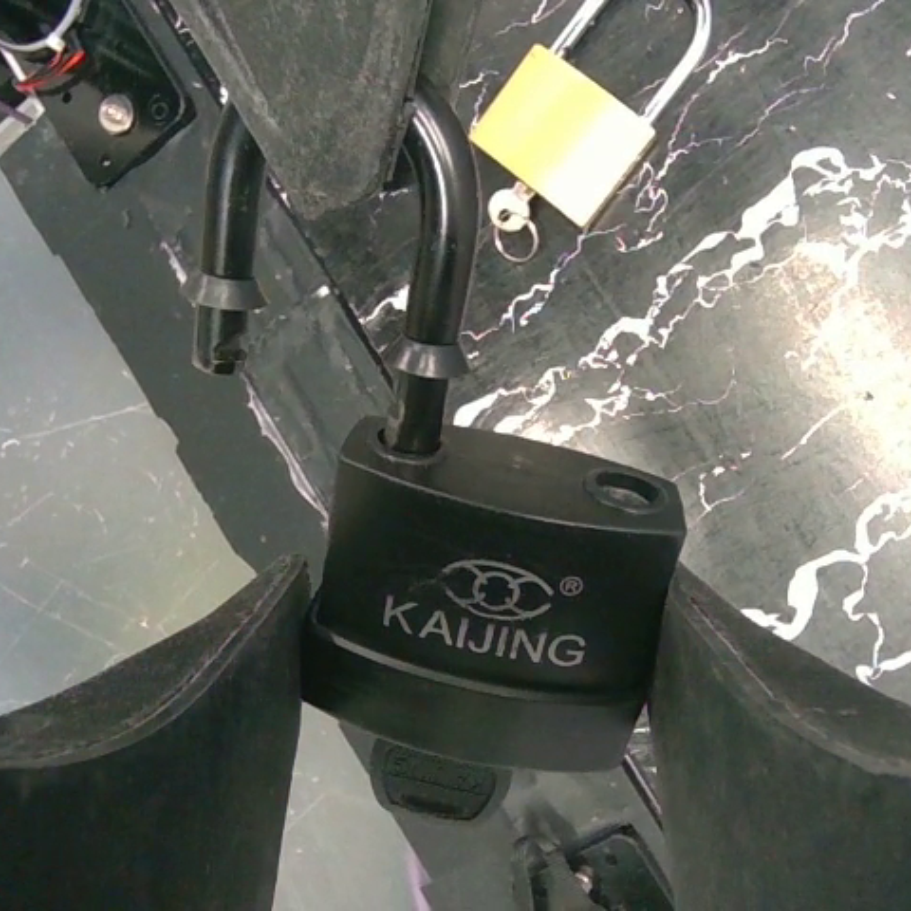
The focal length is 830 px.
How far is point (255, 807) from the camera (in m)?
0.110
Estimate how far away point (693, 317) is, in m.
0.359
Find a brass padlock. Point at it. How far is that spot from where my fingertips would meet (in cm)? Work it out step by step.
Where the fingertips would meet: at (445, 561), depth ~ 14.9 cm
Brass padlock: at (557, 131), depth ~ 35.0 cm
Ahead = object depth - fingertip depth = 35.0 - 14.9 = 20.1 cm
Right of the fingertips ~ 3.7 cm
Down from the fingertips ~ -15.9 cm
Distance = sqrt(ahead**2 + right**2 + down**2) = sqrt(20.1**2 + 3.7**2 + (-15.9)**2) = 25.9 cm
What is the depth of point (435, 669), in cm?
12.6
